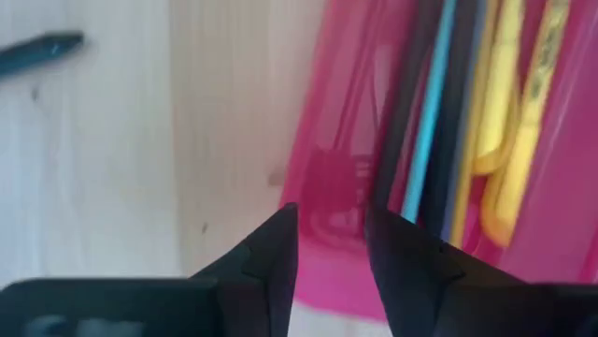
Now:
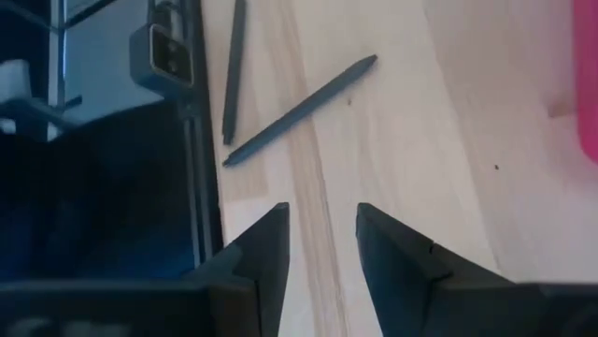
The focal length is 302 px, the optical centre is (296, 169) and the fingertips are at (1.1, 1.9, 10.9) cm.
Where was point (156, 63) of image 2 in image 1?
out of view
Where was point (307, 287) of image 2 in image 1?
out of view
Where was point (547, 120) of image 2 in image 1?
[266, 187]
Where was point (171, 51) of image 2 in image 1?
out of view
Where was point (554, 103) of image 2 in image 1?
[274, 172]
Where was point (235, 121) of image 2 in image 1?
out of view
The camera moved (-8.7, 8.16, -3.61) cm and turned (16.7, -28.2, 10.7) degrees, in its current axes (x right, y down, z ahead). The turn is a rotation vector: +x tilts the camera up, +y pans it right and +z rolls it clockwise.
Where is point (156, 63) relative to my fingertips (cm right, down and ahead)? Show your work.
Match in image 1: out of view, so can't triangulate
Estimated depth ≈ 23.7 cm
Right of the camera = (x - centre x) · depth / focal length = (156 - 296) · 23.7 / 302 = -11.0 cm
Down from the camera = (y - centre y) · depth / focal length = (63 - 169) · 23.7 / 302 = -8.3 cm
Offset = (right, down, depth) - fingertips = (-11.0, -8.3, 23.7) - (1.1, 1.9, 10.9) = (-12.1, -10.2, 12.8) cm
Between the fingers? no
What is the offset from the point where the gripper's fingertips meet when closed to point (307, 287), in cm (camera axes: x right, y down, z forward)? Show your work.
Match in image 1: out of view, so can't triangulate
Estimated depth ≈ 21.7 cm
Right of the camera = (x - centre x) · depth / focal length = (307 - 296) · 21.7 / 302 = 0.8 cm
Down from the camera = (y - centre y) · depth / focal length = (287 - 169) · 21.7 / 302 = 8.5 cm
Offset = (right, down, depth) - fingertips = (0.8, 8.5, 21.7) - (1.1, 1.9, 10.9) = (-0.3, 6.6, 10.8) cm
Between the fingers? no
